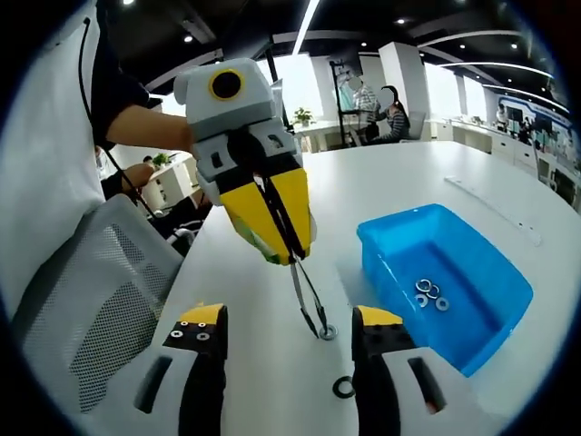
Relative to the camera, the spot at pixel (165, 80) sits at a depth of 2.6 m.
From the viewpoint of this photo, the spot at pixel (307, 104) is 3.7 m away.
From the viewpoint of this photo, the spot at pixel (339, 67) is 1.4 m away.
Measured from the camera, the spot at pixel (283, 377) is 0.1 m away.
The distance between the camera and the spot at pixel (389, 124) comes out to 1.8 m.
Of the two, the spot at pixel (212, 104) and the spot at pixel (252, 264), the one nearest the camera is the spot at pixel (212, 104).
